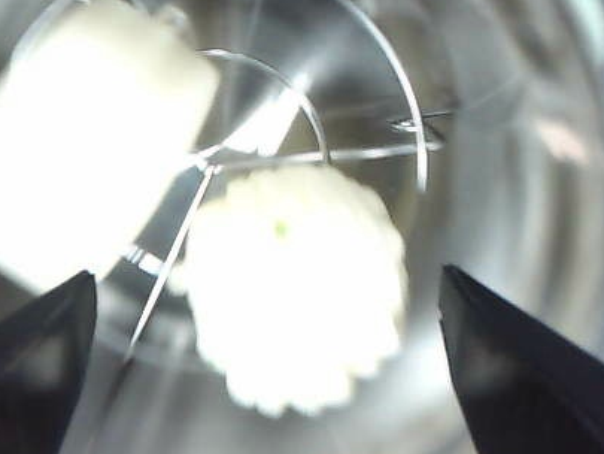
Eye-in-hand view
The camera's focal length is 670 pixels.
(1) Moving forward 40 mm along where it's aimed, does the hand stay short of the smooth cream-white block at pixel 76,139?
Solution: No.
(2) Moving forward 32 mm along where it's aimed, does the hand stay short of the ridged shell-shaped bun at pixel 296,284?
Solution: No.
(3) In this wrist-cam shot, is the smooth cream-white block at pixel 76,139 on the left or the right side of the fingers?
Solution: Left.
